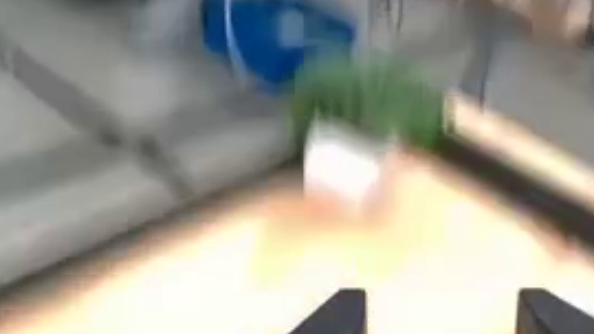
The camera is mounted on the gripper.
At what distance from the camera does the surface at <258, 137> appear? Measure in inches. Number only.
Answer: 97.5
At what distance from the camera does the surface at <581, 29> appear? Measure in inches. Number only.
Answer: 72.8
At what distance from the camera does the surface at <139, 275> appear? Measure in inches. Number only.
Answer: 19.7
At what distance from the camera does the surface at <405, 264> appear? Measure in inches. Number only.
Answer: 23.3
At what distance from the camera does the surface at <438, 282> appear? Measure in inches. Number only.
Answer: 22.9
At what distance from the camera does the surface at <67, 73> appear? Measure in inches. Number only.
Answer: 98.4
